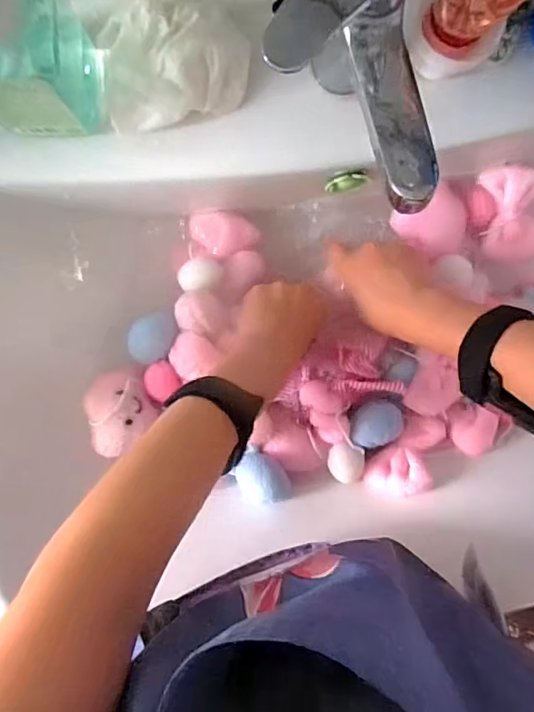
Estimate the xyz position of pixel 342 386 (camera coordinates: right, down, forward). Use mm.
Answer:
(69, 28, 461)

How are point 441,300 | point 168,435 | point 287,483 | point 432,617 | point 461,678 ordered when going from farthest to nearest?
point 287,483
point 441,300
point 168,435
point 432,617
point 461,678

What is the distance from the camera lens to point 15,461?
41.7cm

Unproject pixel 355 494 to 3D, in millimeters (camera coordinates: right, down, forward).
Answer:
(81, 127, 461)

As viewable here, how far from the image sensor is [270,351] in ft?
1.360

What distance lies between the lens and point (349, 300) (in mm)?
455

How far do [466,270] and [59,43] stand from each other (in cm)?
37.1

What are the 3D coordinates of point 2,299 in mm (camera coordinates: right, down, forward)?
(-218, -46, 418)

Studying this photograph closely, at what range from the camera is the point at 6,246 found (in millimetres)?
418

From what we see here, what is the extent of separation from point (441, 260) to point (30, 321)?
37.4cm

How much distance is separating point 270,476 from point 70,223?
287 mm

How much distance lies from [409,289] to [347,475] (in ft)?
0.583

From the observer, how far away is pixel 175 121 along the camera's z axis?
37.4cm

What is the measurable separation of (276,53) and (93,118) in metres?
0.180

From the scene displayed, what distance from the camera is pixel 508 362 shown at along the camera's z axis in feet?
1.044

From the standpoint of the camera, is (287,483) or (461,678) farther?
(287,483)

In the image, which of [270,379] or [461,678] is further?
[270,379]

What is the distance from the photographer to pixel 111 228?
0.475 m

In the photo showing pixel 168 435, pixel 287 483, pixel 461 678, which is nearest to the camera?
pixel 461 678

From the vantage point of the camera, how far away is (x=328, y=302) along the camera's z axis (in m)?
0.455

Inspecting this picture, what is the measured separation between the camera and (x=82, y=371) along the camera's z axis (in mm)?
462

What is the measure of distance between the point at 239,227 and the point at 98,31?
0.607 ft
